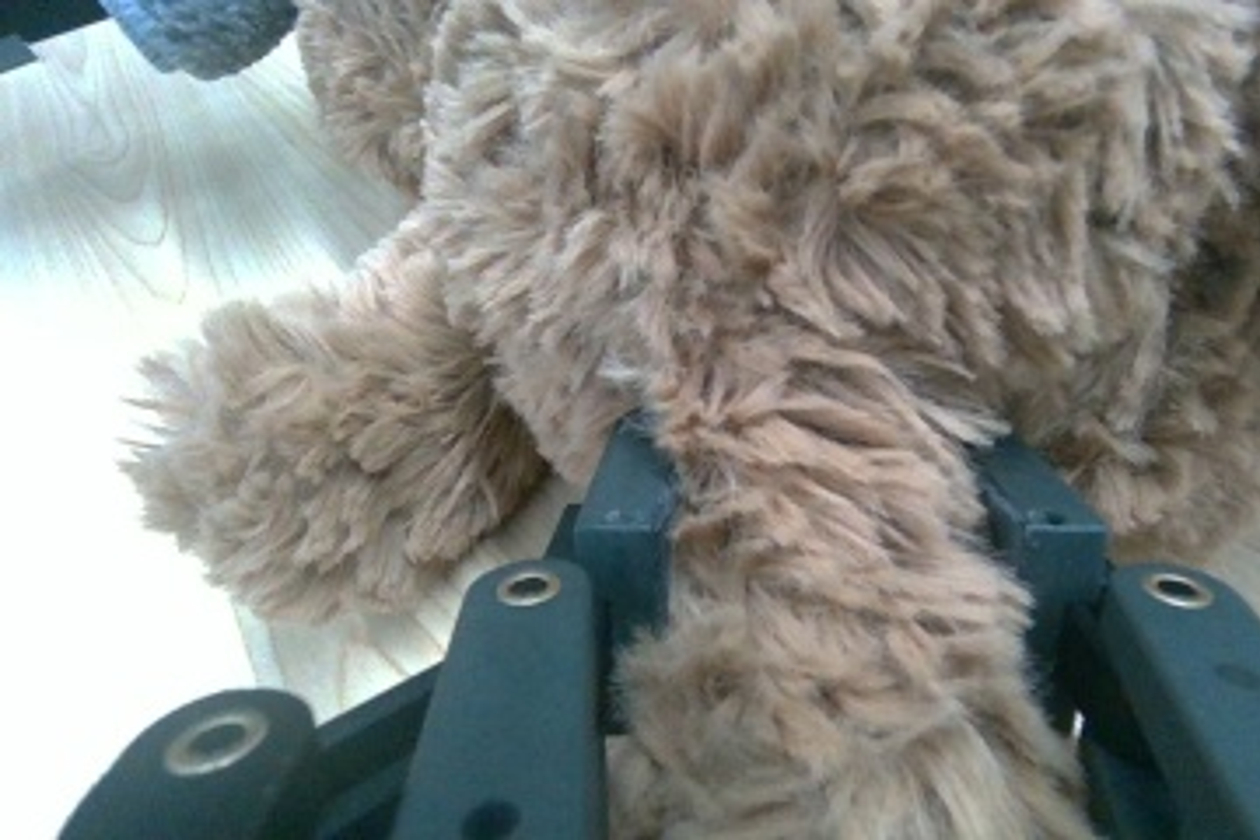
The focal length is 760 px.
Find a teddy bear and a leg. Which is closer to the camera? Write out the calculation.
Teddy bear: at (869, 236), depth ~ 7.8 cm
Leg: at (341, 460), depth ~ 12.4 cm
Compare the depths: 7.8 < 12.4
Closer: teddy bear
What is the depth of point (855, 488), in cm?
7.4
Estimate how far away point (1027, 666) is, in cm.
7.6
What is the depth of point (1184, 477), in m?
0.096
